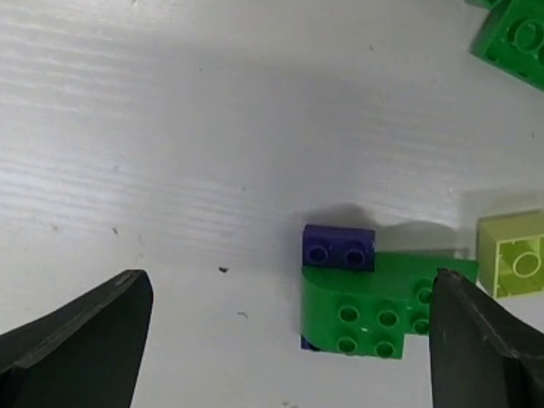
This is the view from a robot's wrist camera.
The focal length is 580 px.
> distance from camera to the studded green brick at (369, 312) in cm? Not visible? Then just say can't see it.
23.8
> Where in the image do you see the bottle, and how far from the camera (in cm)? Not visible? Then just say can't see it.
can't see it
> Locate a white table with one point. Not visible? Then just say can't see it.
(42, 84)
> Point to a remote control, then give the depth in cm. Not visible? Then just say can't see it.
can't see it
> Point to a dark blue brick, then give the depth in cm. Not visible? Then just say can't see it.
(336, 249), 25.1 centimeters
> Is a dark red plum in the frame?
no
